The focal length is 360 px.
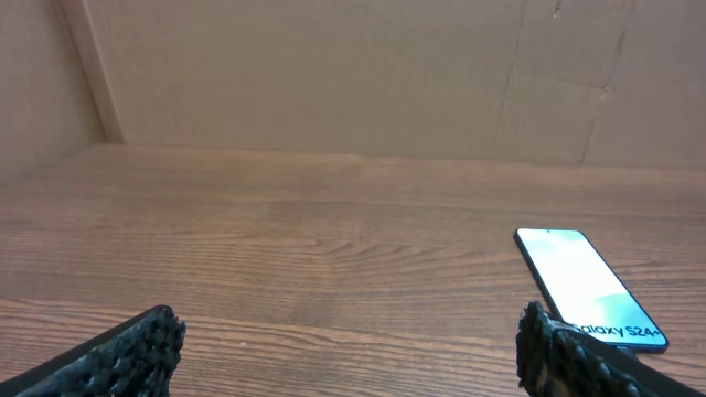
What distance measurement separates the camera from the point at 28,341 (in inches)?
11.53

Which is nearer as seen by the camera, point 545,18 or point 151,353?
point 151,353

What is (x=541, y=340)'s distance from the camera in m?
0.09

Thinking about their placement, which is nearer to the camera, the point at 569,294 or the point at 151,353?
the point at 151,353

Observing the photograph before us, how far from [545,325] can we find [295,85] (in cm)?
57.0

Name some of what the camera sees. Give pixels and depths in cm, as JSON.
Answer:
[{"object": "phone", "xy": [587, 287], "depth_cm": 33.3}]

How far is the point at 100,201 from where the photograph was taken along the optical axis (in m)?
0.49

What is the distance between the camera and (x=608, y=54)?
517 millimetres

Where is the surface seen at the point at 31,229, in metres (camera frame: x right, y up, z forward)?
(-0.394, -0.038, 0.433)

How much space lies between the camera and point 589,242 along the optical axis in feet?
1.29

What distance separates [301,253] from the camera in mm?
391

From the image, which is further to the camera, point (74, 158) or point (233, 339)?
point (74, 158)

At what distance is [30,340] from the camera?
294 millimetres

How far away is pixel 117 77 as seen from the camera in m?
0.63

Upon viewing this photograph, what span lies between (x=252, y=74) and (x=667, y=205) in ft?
2.10

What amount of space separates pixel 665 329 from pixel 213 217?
478mm

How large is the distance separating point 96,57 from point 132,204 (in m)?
0.32

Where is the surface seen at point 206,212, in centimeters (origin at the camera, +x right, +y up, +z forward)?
(-19.2, -1.7, 46.6)
